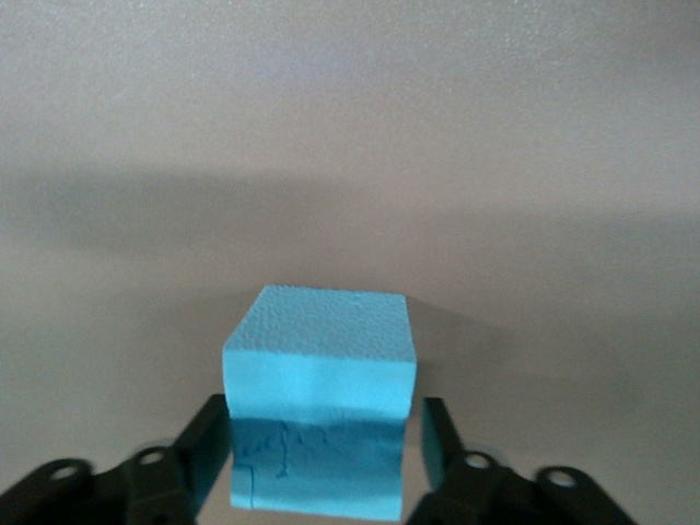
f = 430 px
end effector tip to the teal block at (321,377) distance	51 millimeters
